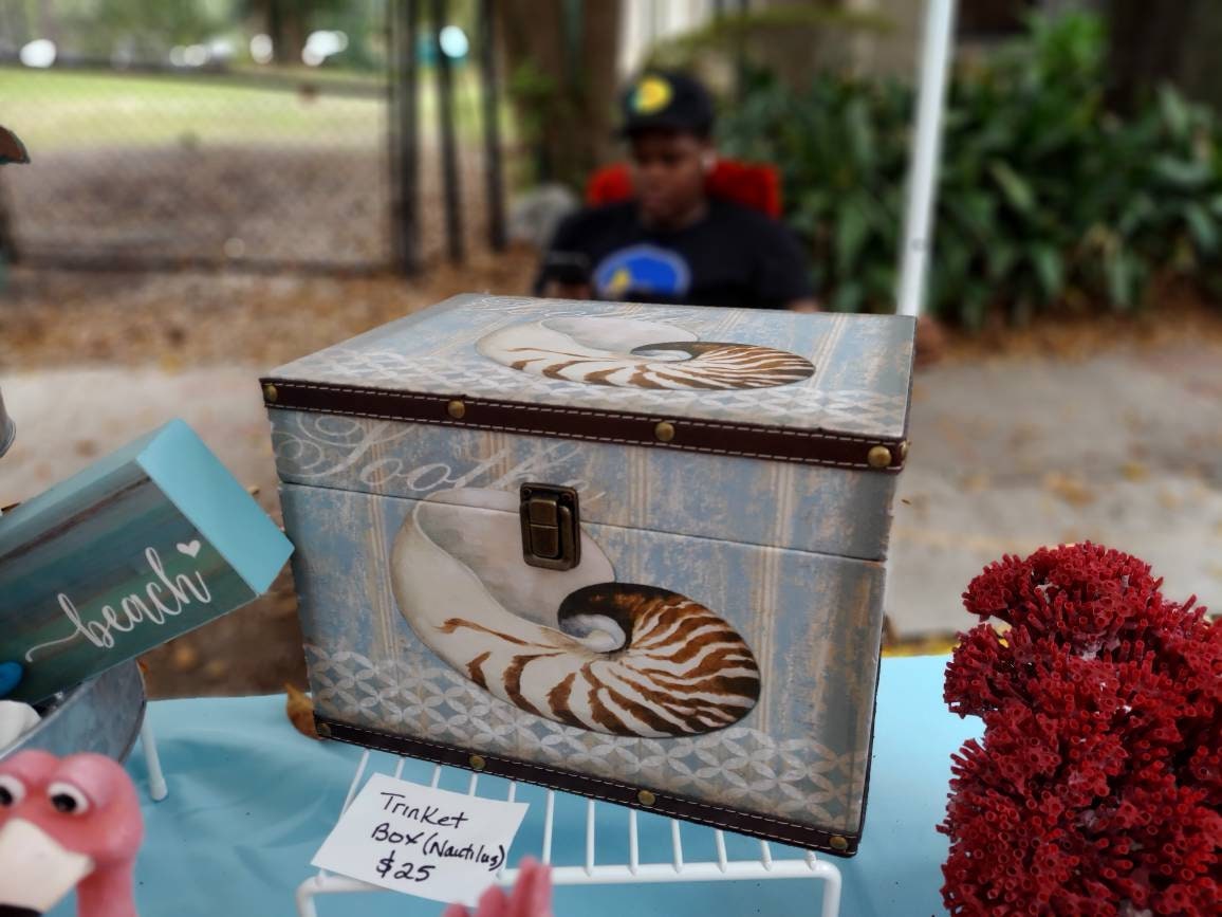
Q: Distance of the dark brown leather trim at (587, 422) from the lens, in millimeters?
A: 522
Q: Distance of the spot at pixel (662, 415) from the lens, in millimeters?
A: 510
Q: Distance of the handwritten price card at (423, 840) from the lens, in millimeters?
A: 552
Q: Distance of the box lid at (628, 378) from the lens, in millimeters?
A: 544
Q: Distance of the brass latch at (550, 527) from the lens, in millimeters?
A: 540
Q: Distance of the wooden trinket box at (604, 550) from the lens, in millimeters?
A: 545
